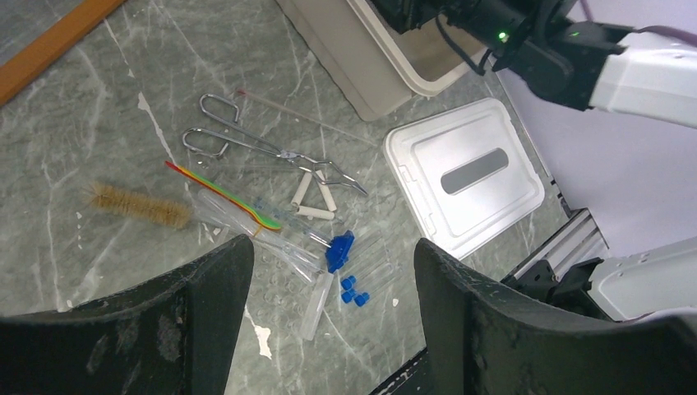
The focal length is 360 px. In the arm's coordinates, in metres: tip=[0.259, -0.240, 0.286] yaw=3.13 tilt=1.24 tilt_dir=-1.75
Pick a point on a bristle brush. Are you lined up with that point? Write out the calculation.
Bristle brush: at (136, 206)
Going straight down, the gripper lands at: (230, 284)
Error right in the picture ≈ -0.101 m
Error up in the picture ≈ 0.069 m
Picture right, in the arm's axes = (cos(yaw), sin(yaw)) = (cos(3.13), sin(3.13)) = (-1.000, 0.012)
Picture up, in the arm's axes = (-sin(yaw), cos(yaw)) = (-0.012, -1.000)
Move = error right × picture right + error up × picture up = -0.101 × (-1.000, 0.012) + 0.069 × (-0.012, -1.000) = (0.100, -0.070) m
New position = tip + move = (0.259, -0.240) + (0.100, -0.070) = (0.359, -0.310) m
Distance to move = √(0.100² + (-0.070)²) = 0.122 m
Lined up (within 0.02 m)? 0.122 ≥ 0.02, so no
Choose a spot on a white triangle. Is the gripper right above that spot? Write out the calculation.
White triangle: at (316, 197)
Going straight down, the gripper lands at: (230, 284)
Error right in the picture ≈ 0.096 m
Error up in the picture ≈ 0.112 m
Picture right, in the arm's axes = (cos(yaw), sin(yaw)) = (cos(3.13), sin(3.13)) = (-1.000, 0.012)
Picture up, in the arm's axes = (-sin(yaw), cos(yaw)) = (-0.012, -1.000)
Move = error right × picture right + error up × picture up = 0.096 × (-1.000, 0.012) + 0.112 × (-0.012, -1.000) = (-0.097, -0.111) m
New position = tip + move = (0.259, -0.240) + (-0.097, -0.111) = (0.162, -0.351) m
Distance to move = √((-0.097)² + (-0.111)²) = 0.147 m
Lined up (within 0.02 m)? 0.147 ≥ 0.02, so no
